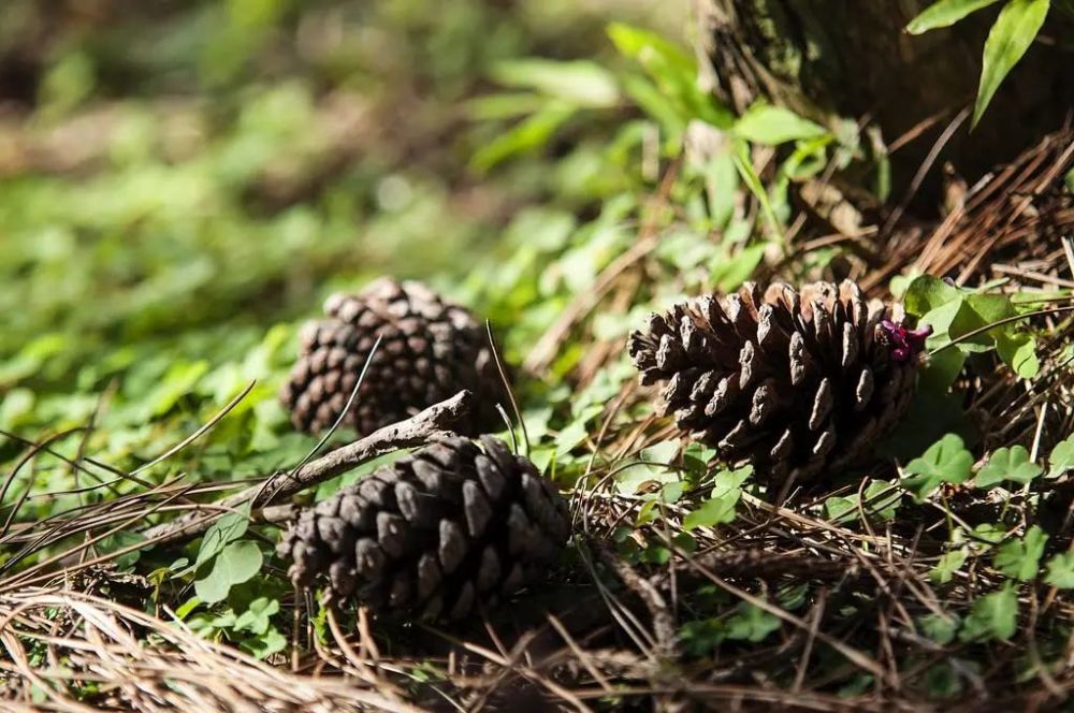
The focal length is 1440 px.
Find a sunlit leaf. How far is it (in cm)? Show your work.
Location: (774, 126)
Opposite edges: (735, 122), (826, 130)
Size in pixels = √((826 − 735)² + (130 − 122)²) = 91 px
True size ≈ 2.9 cm
Distance from the camera = focal length × true size ÷ size in pixels = 1440 × 2.9 ÷ 91 = 45.9 cm
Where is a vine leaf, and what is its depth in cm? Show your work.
Location: (938, 466)
Opposite edges: (906, 489), (964, 448)
Size in pixels = √((964 − 906)² + (489 − 448)²) = 71 px
True size ≈ 1.8 cm
Distance from the camera = focal length × true size ÷ size in pixels = 1440 × 1.8 ÷ 71 = 36.5 cm
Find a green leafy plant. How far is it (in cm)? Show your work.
Location: (969, 330)
Opposite edges: (905, 303), (1039, 359)
Size in pixels = √((1039 − 905)² + (359 − 303)²) = 145 px
True size ≈ 4.0 cm
Distance from the camera = focal length × true size ÷ size in pixels = 1440 × 4.0 ÷ 145 = 39.7 cm
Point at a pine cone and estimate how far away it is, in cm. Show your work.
Location: (784, 375)
Opposite edges: (634, 362), (915, 383)
Size in pixels = √((915 − 634)² + (383 − 362)²) = 282 px
True size ≈ 7.5 cm
Distance from the camera = focal length × true size ÷ size in pixels = 1440 × 7.5 ÷ 282 = 38.3 cm
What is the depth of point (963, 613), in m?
0.34
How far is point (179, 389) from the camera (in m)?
0.50
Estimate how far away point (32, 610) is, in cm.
38.1
